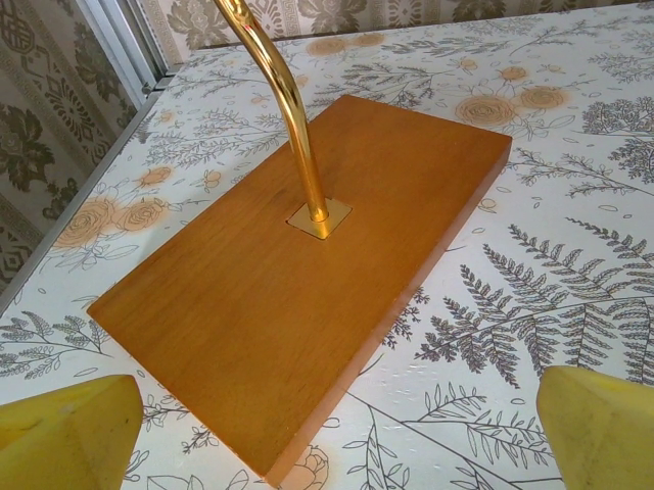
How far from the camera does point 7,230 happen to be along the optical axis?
0.304 meters

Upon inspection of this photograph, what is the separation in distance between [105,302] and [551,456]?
0.647ft

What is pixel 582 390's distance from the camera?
77mm

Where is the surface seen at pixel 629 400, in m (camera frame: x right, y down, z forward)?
(0.055, 0.028, 0.072)

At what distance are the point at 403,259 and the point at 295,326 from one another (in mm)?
57

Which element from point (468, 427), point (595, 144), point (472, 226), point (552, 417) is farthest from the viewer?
point (595, 144)

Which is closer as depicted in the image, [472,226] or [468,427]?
[468,427]

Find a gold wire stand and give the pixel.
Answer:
(277, 92)

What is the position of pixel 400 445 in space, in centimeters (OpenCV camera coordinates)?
(2.6, 7.4, 14.7)

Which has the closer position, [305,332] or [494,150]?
[305,332]

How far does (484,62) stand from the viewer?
31.9cm

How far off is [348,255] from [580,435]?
122 mm

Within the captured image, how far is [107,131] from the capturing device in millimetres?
414

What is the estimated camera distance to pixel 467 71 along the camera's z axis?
314mm

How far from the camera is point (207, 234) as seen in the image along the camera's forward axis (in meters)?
0.210

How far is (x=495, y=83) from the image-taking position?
0.976 feet

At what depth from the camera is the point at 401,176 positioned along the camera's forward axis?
0.220 meters

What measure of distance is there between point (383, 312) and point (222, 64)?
331 mm
